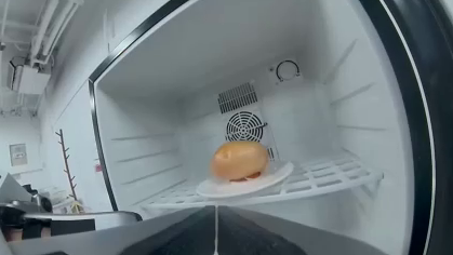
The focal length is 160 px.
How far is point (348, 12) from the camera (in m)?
0.101
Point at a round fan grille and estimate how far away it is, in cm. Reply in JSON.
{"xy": [244, 126], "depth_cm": 34.8}
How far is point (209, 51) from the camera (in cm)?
25.9
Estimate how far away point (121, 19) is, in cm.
127.0
